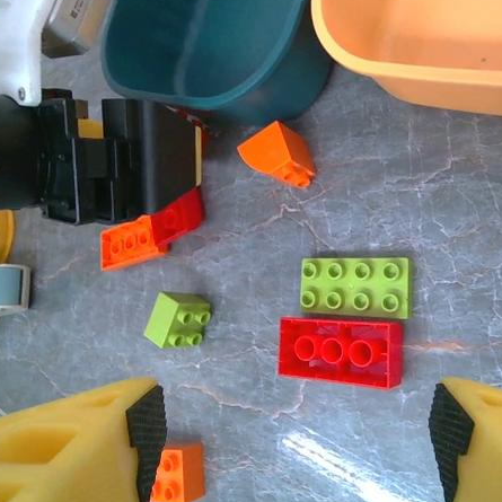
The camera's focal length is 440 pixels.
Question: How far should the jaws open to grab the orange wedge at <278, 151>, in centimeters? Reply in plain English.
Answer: The physical width of the orange wedge at <278, 151> comes out to 4.4 centimeters.

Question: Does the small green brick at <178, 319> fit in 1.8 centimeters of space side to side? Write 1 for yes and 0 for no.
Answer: 0

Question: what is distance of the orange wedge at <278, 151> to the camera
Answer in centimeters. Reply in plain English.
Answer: The camera sees the orange wedge at <278, 151> at a depth of 25.5 centimeters.

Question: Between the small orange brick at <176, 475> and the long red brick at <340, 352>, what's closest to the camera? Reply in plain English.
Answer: Between the small orange brick at <176, 475> and the long red brick at <340, 352>, the one that comes first in depth is the long red brick.

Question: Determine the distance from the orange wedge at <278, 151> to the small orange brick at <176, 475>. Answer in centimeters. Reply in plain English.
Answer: The 3D distance between the orange wedge at <278, 151> and the small orange brick at <176, 475> comes to 20.8 centimeters.

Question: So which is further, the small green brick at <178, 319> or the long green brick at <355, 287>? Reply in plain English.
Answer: Seen from the camera, of the small green brick at <178, 319> and the long green brick at <355, 287> the further one is the small green brick.

